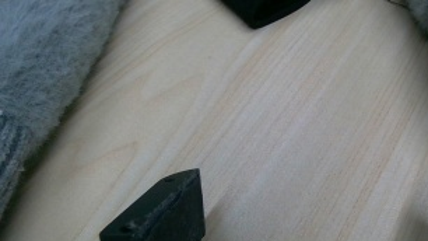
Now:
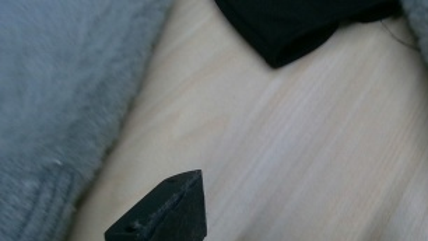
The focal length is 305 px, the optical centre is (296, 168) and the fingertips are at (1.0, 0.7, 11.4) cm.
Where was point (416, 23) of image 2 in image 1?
out of view
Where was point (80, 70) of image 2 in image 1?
[29, 16]
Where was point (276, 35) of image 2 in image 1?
out of view
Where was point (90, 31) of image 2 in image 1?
out of view
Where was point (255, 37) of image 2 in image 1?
out of view
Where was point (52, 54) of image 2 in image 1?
out of view
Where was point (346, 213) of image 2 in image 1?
[332, 170]
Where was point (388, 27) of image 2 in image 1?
out of view
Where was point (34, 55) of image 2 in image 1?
out of view
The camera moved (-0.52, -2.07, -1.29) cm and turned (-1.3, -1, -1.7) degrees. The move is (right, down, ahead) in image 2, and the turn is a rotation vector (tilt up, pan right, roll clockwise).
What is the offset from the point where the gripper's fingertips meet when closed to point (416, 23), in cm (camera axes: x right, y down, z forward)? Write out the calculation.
In image 1: out of view, so can't triangulate
Estimated depth: about 16.5 cm
Right of the camera = (x - centre x) * depth / focal length = (416 - 296) * 16.5 / 305 = 6.5 cm
Down from the camera = (y - centre y) * depth / focal length = (23 - 168) * 16.5 / 305 = -7.8 cm
From the fingertips = (right, down, depth) - fingertips = (6.5, -7.8, 16.5) - (1.0, 0.7, 11.4) = (5.5, -8.5, 5.1) cm
Would closing now pinch that exact spot? no
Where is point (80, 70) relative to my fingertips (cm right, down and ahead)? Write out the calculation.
In image 1: (29, 16)
Lens distortion: small
With the camera's turn undone = (29, 16) rotated by (1.3, 1, 1.7) degrees = (40, 2)
Disparity in y = 2 - 70 = -68 px
Pixels from centre = 2 - 168 = -166 px
Depth = (focal length * move down - pixels from centre * move ahead) / disparity = (305 * (-2.07) - (-166) * (-1.29)) / (-68) = (-631.35 - 214.14) / (-68) = -845.49 / (-68) = 12.4 cm
Right of the camera = (x - centre x) * depth / focal length = (80 - 296) * 12.4 / 305 = -8.8 cm
Down from the camera = (y - centre y) * depth / focal length = (70 - 168) * 12.4 / 305 = -4.0 cm
From the fingertips = (right, down, depth) - fingertips = (-8.8, -4.0, 12.4) - (1.0, 0.7, 11.4) = (-9.8, -4.7, 1.0) cm
Would closing now pinch that exact spot? no
